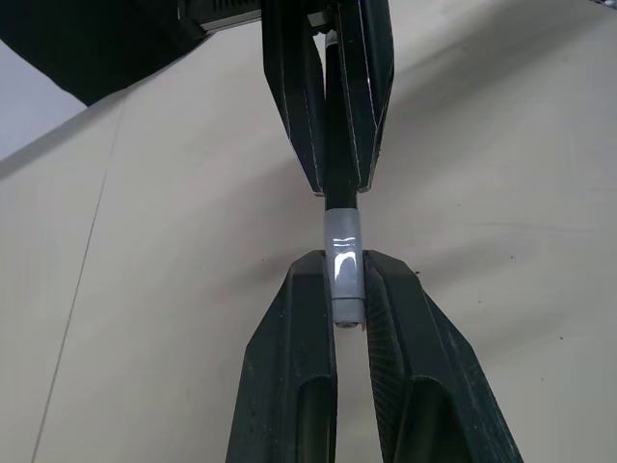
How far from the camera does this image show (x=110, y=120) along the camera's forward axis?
50.6cm

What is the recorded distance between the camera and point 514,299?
0.143 metres

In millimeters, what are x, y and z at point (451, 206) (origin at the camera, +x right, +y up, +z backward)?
(68, 12, -180)

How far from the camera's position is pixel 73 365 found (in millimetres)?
240

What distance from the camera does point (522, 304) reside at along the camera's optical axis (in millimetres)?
140

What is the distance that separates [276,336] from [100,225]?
0.320 metres

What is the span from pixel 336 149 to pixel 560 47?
0.198 m

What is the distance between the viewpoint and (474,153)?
0.194 meters

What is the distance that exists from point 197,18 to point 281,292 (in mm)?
112

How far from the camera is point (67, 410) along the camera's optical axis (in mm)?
220

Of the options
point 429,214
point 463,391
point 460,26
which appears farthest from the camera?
point 460,26

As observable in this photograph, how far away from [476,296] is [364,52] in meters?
0.103

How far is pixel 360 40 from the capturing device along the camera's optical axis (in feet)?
0.317

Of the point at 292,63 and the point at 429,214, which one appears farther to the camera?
the point at 429,214

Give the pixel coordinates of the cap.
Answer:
(342, 265)

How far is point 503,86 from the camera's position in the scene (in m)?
0.216

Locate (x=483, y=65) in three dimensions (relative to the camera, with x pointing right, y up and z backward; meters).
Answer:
(0.109, 0.105, -0.235)

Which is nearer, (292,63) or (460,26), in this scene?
(292,63)
